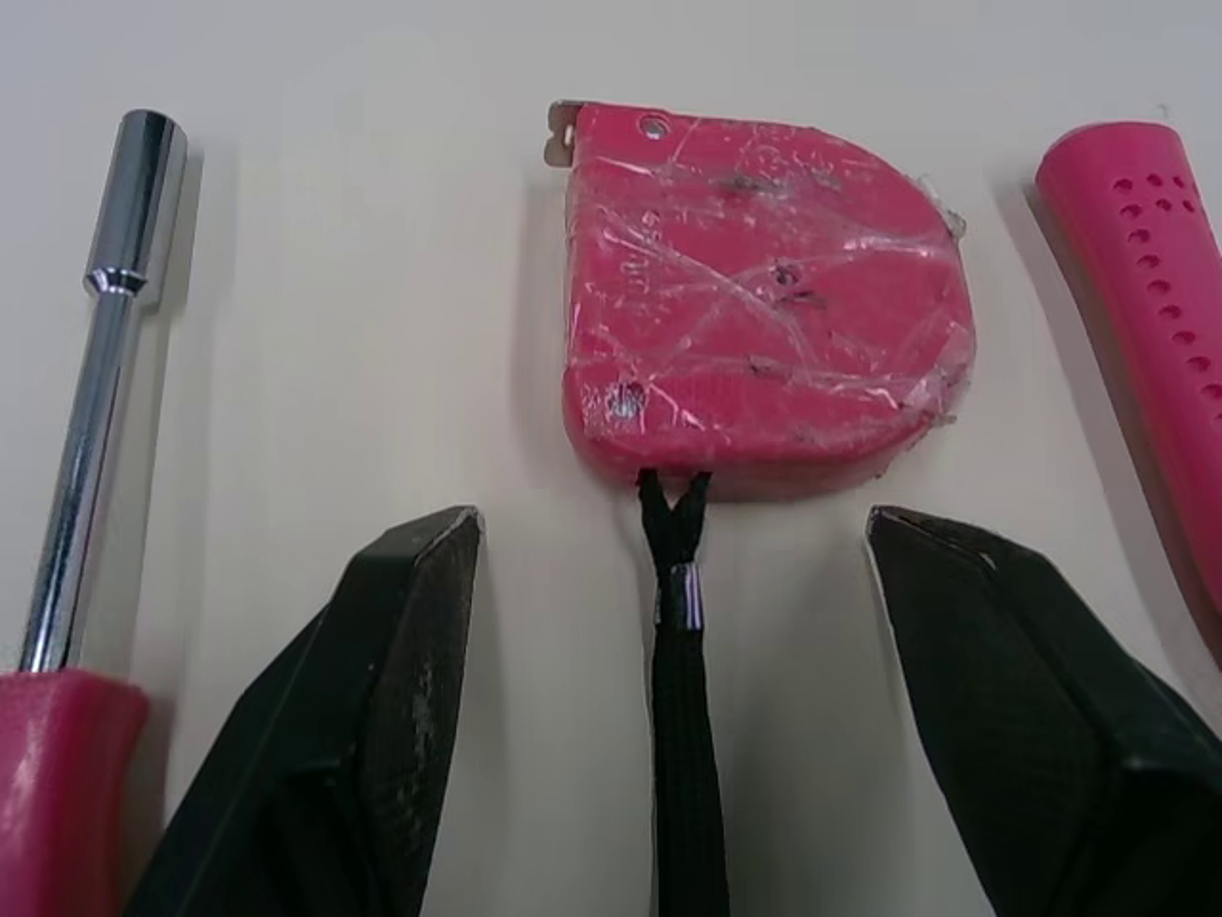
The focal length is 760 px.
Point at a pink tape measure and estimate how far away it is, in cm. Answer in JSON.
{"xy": [766, 287], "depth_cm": 10.5}
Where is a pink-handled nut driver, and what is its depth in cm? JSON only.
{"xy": [92, 381], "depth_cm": 10.2}
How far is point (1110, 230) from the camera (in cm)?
12.1
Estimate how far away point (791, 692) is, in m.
0.096
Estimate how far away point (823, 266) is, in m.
0.107
